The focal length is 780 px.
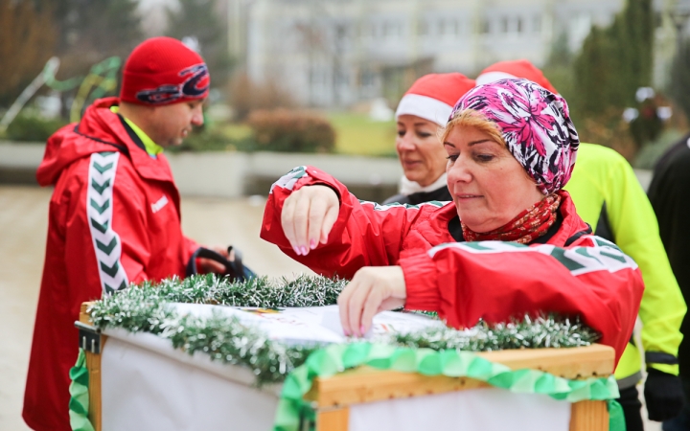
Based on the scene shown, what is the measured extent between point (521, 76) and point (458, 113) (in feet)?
4.90

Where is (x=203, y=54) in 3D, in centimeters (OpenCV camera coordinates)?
(-439, -502, 2430)

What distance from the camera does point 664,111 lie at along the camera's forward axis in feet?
52.3

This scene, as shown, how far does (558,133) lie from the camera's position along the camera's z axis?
180 centimetres

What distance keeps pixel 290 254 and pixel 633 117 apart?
625 inches

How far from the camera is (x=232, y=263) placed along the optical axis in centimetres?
339

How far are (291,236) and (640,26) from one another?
670 inches

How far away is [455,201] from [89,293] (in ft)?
5.48

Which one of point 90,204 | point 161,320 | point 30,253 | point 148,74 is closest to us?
point 161,320

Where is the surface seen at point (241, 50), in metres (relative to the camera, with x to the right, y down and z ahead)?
(-3.35, -5.32, 25.17)

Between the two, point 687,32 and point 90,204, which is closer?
point 90,204

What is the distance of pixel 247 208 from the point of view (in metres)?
16.4

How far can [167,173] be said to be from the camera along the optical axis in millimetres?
3357

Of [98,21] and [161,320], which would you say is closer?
[161,320]

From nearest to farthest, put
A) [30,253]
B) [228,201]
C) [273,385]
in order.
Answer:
[273,385] → [30,253] → [228,201]

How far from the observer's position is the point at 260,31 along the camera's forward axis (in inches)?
1020

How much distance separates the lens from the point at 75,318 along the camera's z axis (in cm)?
301

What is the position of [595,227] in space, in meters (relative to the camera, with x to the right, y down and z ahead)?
(0.94, 0.04, 2.94)

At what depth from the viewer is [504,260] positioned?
61.0 inches

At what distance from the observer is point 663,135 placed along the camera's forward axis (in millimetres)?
15898

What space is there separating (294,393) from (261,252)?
1003 cm

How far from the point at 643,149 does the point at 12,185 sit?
1434 cm
